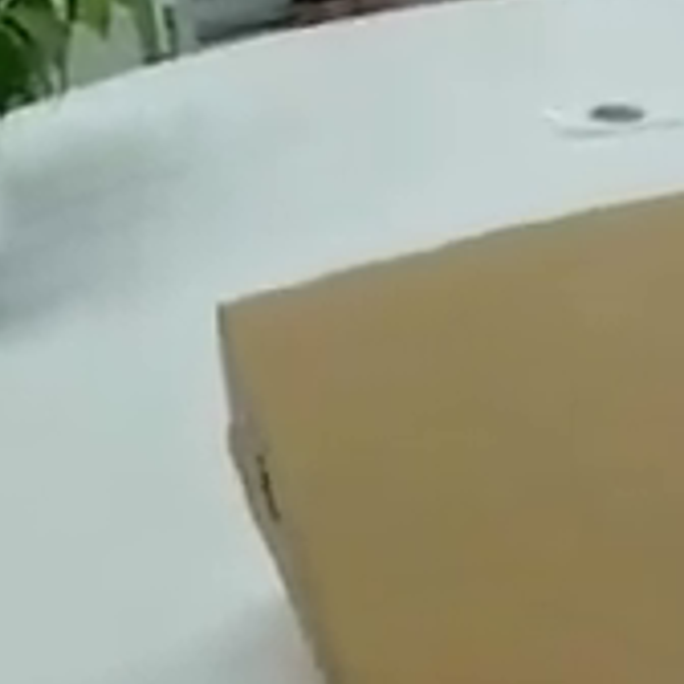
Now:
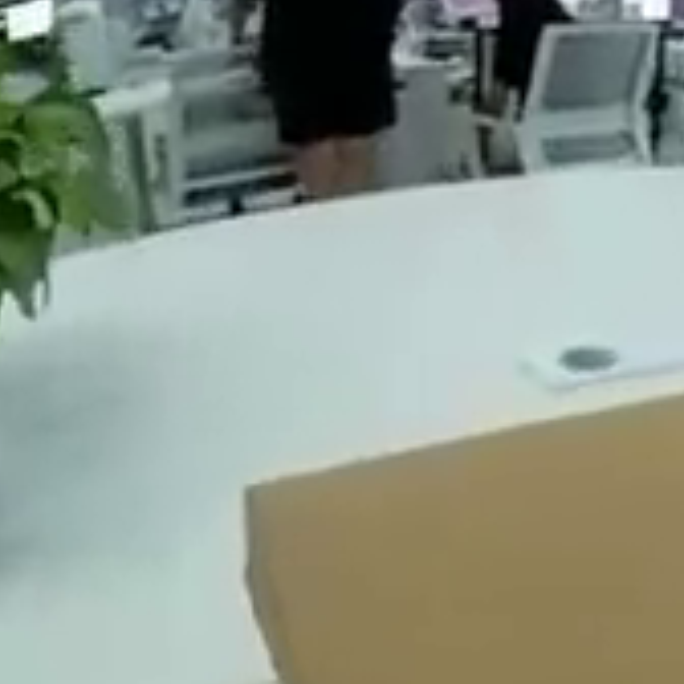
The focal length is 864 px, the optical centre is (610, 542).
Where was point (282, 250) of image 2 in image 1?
[303, 57]
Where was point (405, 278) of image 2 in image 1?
[427, 69]
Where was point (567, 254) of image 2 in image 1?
[592, 46]
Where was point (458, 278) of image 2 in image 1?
[481, 66]
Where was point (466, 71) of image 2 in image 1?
out of view
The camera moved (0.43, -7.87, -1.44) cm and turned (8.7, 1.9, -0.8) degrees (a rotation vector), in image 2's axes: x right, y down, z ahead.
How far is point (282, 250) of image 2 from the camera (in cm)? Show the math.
Same point in image 1: (303, 57)
Lens distortion: too large to triangulate
Depth ~ 82.0 cm
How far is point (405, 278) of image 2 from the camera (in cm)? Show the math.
Same point in image 1: (427, 69)
Lens distortion: too large to triangulate
Depth ~ 73.7 cm
